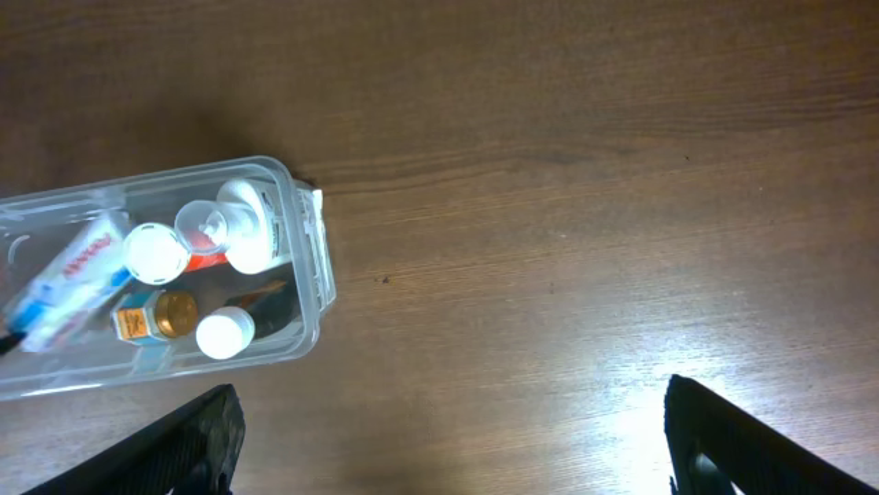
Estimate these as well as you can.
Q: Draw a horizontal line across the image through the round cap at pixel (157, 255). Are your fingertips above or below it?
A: The fingertips appear below the round cap at pixel (157, 255) in the image.
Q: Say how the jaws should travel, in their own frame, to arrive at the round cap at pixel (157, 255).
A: Measured from the fingertips in the gripper's frame, the round cap at pixel (157, 255) lies 15.5 cm left, 3.5 cm down and 14.8 cm forward.
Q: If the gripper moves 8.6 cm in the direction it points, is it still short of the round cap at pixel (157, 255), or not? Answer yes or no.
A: Yes
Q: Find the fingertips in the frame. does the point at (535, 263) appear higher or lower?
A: In the frame, the point at (535, 263) appears higher than the fingertips.
